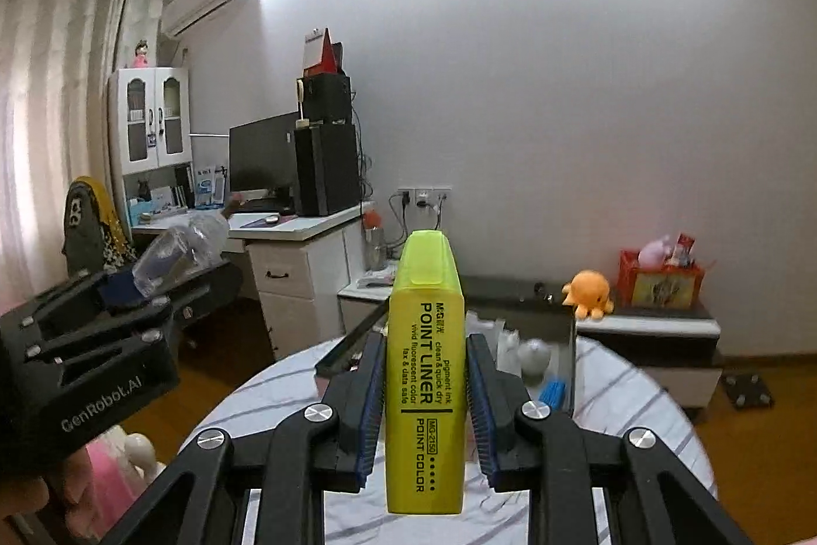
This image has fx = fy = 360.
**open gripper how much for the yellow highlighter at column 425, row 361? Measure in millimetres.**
23 millimeters

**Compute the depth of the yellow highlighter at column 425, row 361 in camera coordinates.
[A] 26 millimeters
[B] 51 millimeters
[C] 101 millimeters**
C

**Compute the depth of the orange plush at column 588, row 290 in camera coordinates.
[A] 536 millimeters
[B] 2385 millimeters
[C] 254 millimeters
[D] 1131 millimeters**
D

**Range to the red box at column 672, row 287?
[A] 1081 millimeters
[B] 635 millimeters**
A

